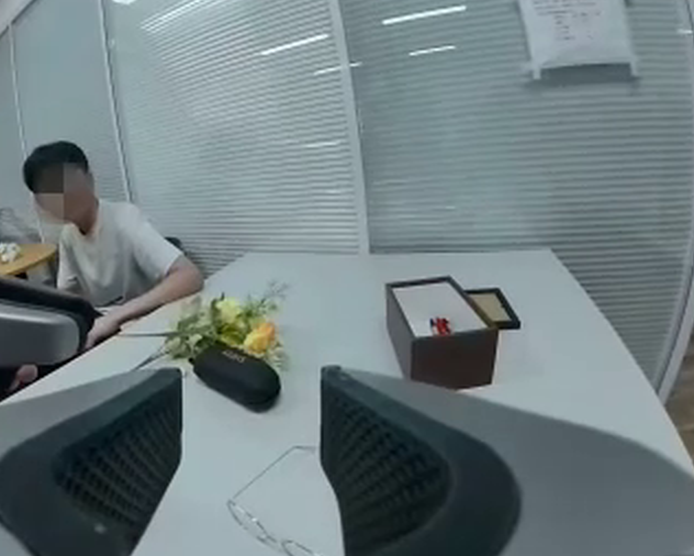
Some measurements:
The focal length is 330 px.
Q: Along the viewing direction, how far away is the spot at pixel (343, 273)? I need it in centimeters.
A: around 95.5 cm
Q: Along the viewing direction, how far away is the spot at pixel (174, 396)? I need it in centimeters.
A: around 9.7 cm
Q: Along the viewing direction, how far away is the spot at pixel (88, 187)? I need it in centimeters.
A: around 77.7 cm
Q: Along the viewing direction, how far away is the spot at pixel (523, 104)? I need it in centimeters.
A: around 84.7 cm
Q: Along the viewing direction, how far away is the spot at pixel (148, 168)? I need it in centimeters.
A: around 120.2 cm
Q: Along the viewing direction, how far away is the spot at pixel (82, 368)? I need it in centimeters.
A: around 51.9 cm
